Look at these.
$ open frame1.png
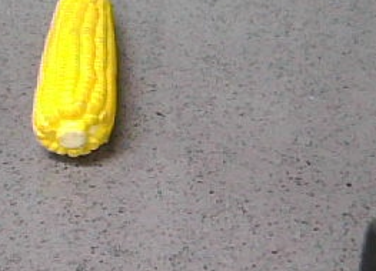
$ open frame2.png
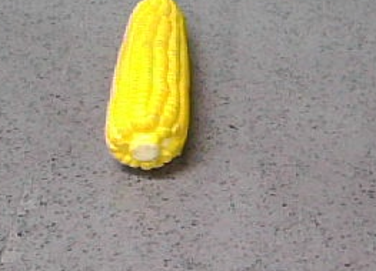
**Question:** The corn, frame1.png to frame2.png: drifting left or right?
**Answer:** right

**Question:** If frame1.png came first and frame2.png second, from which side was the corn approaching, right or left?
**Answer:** left

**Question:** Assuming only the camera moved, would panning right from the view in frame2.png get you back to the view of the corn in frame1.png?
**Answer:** yes

